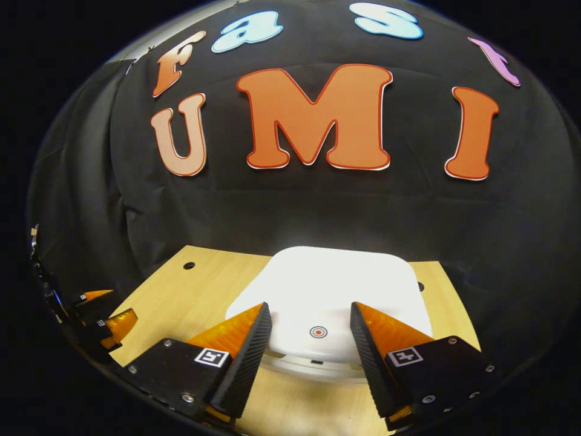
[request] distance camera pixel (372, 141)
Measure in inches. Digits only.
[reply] 14
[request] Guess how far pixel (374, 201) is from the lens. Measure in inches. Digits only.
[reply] 17
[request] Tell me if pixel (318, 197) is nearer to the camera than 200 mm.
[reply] No
